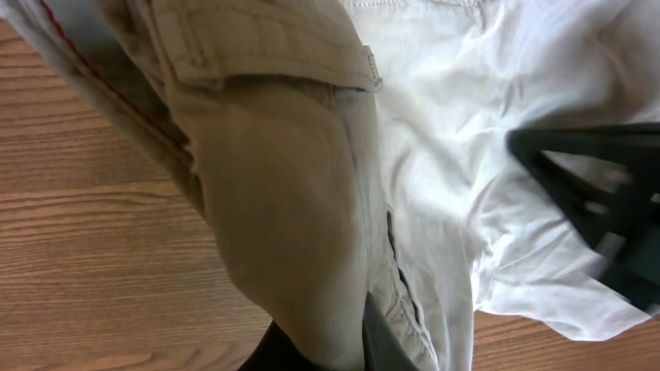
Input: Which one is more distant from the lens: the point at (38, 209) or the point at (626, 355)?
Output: point at (626, 355)
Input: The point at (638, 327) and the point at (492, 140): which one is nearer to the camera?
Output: point at (492, 140)
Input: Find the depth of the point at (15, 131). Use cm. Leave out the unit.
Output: 21.7
